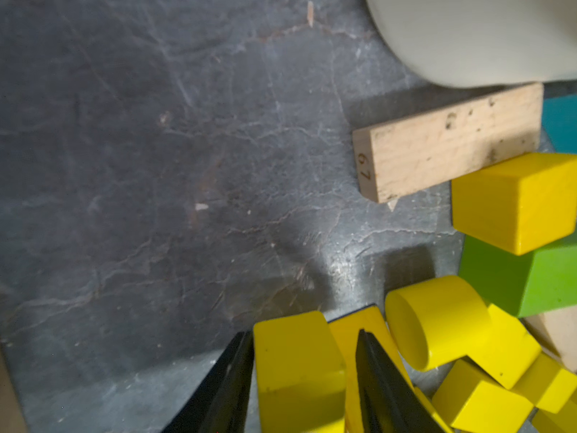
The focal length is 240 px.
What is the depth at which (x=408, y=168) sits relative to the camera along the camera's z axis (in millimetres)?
83

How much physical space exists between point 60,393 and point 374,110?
0.147 m

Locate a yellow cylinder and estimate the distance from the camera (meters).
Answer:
[436,322], 0.091 meters

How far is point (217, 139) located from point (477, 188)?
0.327ft

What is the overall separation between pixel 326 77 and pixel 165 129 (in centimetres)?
5.5

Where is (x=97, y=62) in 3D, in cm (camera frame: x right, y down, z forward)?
(-5.2, -4.0, 6.8)

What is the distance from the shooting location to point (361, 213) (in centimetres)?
9.8

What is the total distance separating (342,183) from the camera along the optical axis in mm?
93

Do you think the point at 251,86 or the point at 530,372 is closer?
the point at 251,86

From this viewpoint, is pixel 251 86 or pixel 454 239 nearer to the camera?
pixel 251 86

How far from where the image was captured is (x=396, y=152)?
0.263ft

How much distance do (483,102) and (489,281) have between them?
0.072 meters

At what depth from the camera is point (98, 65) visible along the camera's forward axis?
6.9 centimetres

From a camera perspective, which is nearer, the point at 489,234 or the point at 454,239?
the point at 489,234

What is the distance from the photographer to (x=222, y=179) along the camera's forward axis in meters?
0.083

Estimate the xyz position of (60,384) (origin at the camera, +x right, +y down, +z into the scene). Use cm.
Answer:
(-7.9, 5.5, 9.0)

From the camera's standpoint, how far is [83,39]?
0.067 meters

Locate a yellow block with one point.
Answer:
(297, 367)

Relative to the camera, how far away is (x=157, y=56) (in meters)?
0.071
